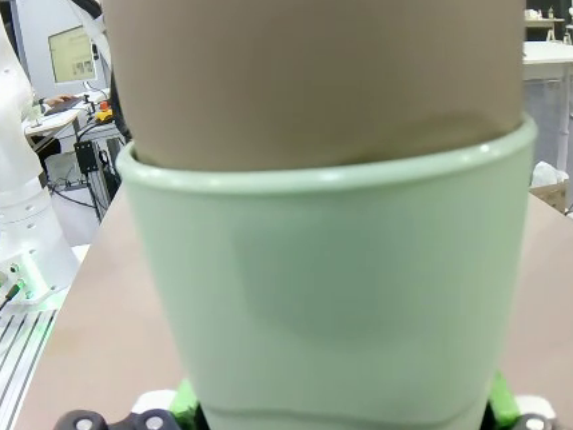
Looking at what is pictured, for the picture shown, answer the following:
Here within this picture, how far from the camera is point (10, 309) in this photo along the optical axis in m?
0.757

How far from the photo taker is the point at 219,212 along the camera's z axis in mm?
61

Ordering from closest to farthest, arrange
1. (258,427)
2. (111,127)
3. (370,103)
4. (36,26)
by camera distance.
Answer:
(370,103)
(258,427)
(111,127)
(36,26)

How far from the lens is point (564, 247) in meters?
0.451

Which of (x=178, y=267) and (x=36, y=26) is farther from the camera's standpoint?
(x=36, y=26)

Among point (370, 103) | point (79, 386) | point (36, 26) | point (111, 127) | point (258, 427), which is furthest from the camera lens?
point (36, 26)

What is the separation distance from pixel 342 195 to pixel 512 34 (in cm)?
3.4

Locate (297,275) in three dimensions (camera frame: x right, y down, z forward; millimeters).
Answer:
(1, 8, 63)

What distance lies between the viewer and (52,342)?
44.0 cm

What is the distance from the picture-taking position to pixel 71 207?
2.396 meters

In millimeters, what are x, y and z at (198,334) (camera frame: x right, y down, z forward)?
(-15, 20, 77)

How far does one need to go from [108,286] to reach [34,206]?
13.33 inches

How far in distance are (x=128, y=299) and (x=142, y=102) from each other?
0.471 meters

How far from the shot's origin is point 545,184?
6.911 feet

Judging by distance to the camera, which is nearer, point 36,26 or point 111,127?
point 111,127

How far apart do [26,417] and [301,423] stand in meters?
0.376

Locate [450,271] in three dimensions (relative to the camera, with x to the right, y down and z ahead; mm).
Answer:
(23, 8, 64)

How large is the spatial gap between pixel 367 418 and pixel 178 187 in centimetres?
4.8

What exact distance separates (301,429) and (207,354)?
0.021m

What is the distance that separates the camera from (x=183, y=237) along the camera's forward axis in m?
0.067

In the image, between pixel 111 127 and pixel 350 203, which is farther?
pixel 111 127

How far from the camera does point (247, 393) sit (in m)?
0.077

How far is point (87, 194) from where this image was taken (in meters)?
2.418
